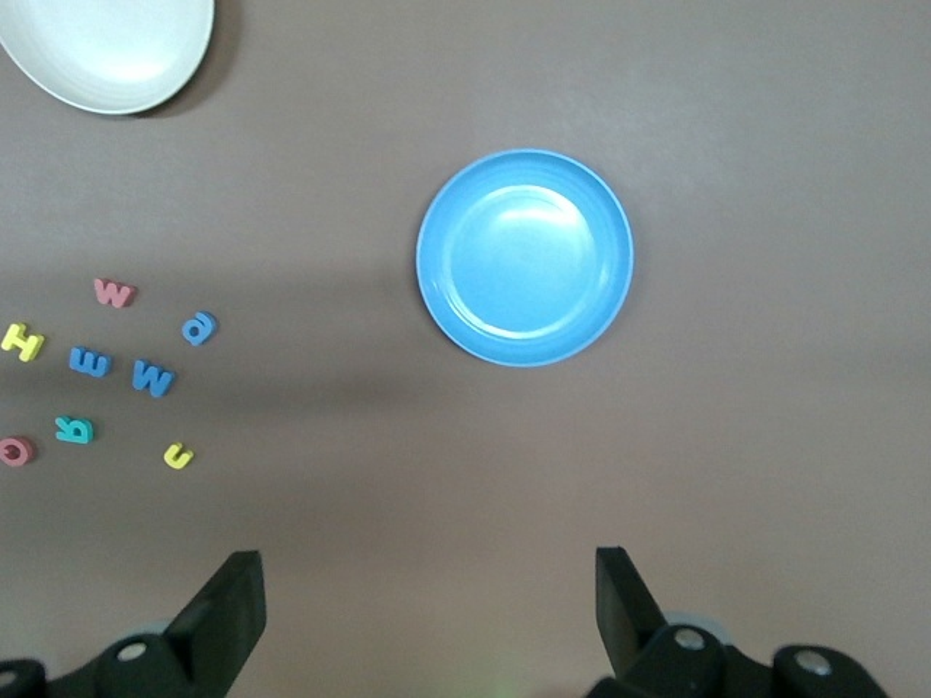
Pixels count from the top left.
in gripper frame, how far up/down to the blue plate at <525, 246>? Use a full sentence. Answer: The up/down move of the end effector in its own frame that lines it up with the blue plate at <525, 246> is 11.5 centimetres up.
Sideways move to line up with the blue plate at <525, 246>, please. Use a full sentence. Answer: To be in line with the blue plate at <525, 246>, the fingertips should slide 6.8 centimetres right.
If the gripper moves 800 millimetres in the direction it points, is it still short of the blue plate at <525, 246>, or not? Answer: no
